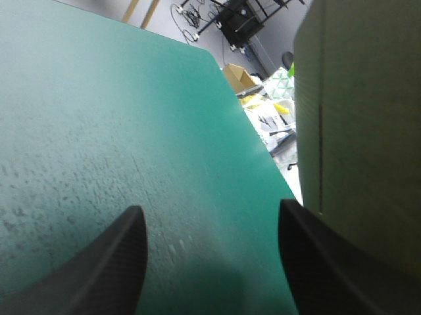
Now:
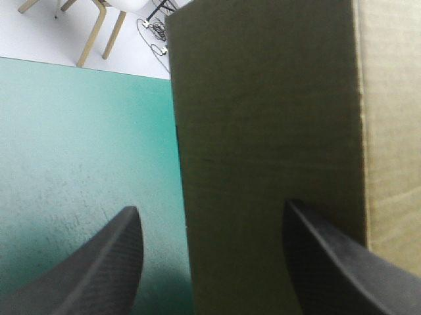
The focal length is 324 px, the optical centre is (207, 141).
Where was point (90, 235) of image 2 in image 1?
[119, 180]
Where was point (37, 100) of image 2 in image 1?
[72, 41]
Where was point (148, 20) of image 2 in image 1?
[182, 6]
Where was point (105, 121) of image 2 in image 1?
[139, 75]
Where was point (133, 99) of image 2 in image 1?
[167, 59]
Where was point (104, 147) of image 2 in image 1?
[137, 99]
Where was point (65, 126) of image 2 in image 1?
[99, 71]
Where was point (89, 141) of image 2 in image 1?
[122, 90]
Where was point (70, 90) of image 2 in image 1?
[105, 38]
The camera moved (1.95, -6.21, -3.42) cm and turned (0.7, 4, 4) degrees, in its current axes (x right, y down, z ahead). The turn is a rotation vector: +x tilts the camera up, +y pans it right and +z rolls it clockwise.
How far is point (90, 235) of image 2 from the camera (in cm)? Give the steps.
In image 1: (119, 180)
Lens distortion: small
Without the rotation = (119, 180) rotated by (-0.7, -4, -4) degrees = (97, 192)
Parallax in y = 192 - 235 = -43 px
Pixels from centre = 192 - 141 = 51 px
Depth = (focal length · move down - pixels from centre · move ahead) / parallax = (324 · (-6.21) - 51 · (-3.42)) / (-43) = (-2012.04 - (-174.42)) / (-43) = -1837.62 / (-43) = 42.7 cm
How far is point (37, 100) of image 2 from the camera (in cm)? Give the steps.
In image 1: (72, 41)
Lens distortion: small
Without the rotation = (72, 41) rotated by (-0.7, -4, -4) degrees = (38, 53)
Parallax in y = 53 - 100 = -47 px
Pixels from centre = 53 - 141 = -88 px
Depth = (focal length · move down - pixels from centre · move ahead) / parallax = (324 · (-6.21) - (-88) · (-3.42)) / (-47) = (-2012.04 - 300.96) / (-47) = -2313 / (-47) = 49.2 cm
